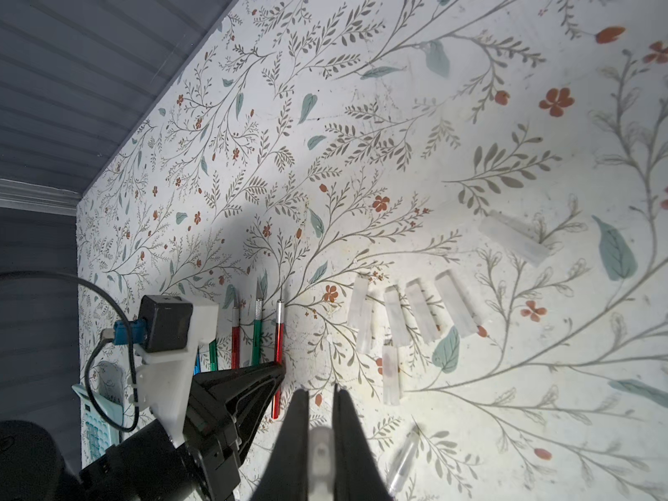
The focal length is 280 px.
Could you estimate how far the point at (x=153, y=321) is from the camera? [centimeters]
17.9 cm
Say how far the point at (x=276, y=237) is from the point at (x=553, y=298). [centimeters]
24.2 cm
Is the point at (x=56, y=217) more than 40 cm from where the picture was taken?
yes
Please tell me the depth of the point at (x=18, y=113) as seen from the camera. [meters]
0.480 m
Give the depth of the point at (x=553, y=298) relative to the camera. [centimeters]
17.8 cm
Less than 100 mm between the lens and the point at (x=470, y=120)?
no
